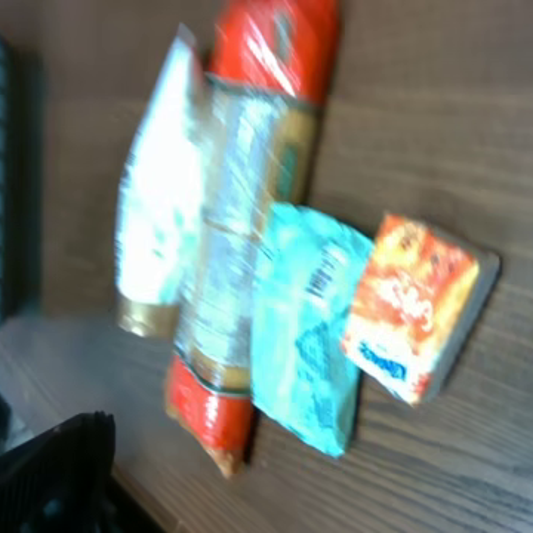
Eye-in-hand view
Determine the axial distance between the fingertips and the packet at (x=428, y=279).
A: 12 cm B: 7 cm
A: 12 cm
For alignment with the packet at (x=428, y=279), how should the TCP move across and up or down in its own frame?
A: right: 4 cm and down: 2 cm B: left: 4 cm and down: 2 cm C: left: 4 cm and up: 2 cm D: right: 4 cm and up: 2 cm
A: right: 4 cm and down: 2 cm
